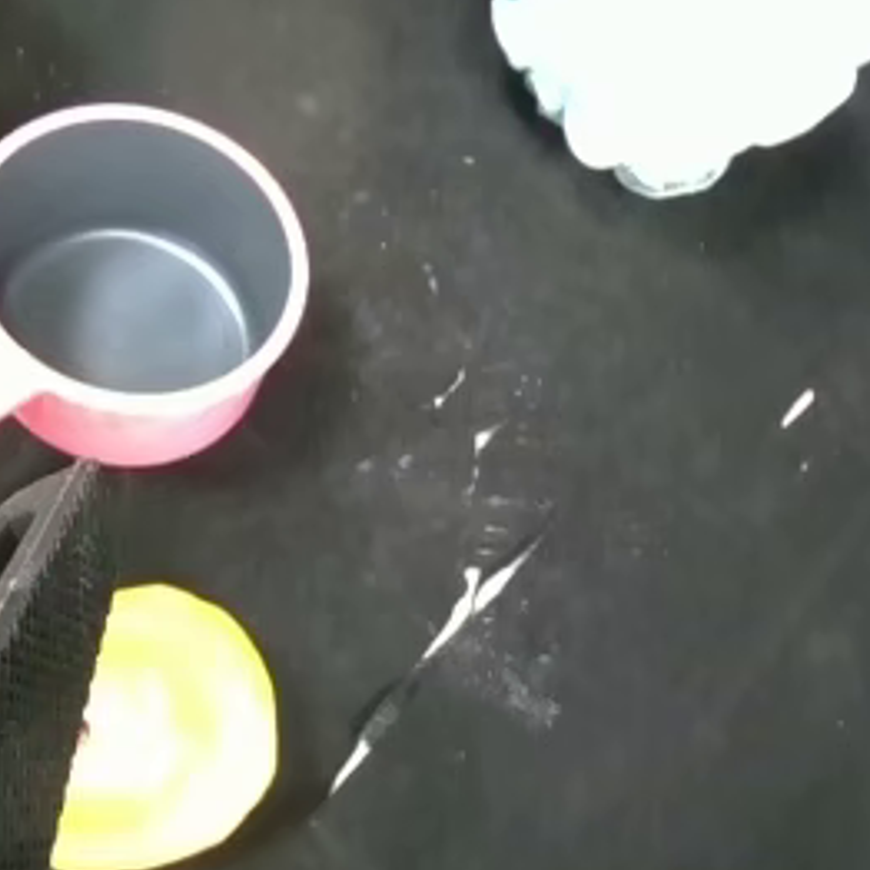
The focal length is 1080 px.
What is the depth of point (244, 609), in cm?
31.0
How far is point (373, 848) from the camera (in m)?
0.301
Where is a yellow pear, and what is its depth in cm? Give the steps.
Position in the image: (174, 732)
Opposite edges: (150, 868), (213, 603)
Size in the image = sqrt((213 - 150)^2 + (868 - 603)^2) = 272 px
Actual size ≈ 6.2 cm
Distance = focal length * actual size / size in the image = 1080 * 6.2 / 272 = 24.6 cm
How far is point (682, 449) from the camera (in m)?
0.378
